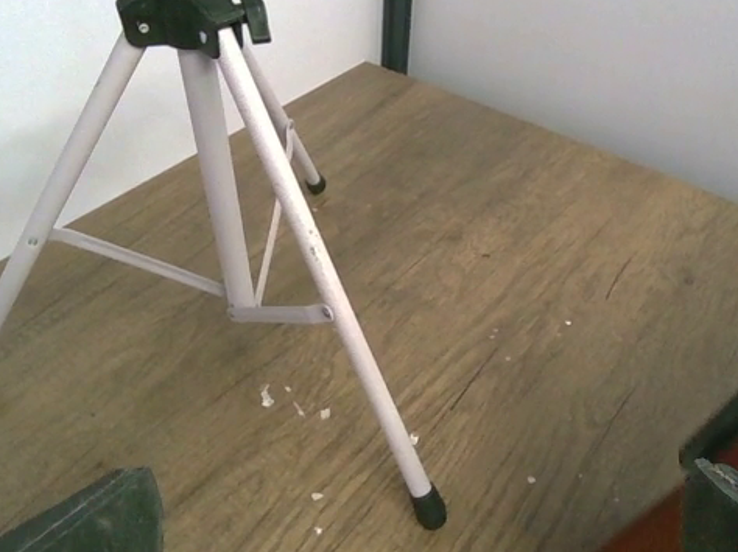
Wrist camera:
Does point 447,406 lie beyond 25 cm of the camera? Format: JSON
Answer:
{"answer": true}
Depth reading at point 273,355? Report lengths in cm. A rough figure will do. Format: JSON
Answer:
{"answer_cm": 48}
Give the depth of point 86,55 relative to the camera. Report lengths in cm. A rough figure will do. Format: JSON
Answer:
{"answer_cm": 54}
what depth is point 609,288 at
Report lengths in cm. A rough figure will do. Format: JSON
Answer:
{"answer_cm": 54}
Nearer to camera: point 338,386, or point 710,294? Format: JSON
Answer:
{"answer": "point 338,386"}
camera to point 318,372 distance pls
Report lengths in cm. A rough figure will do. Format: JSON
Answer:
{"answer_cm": 47}
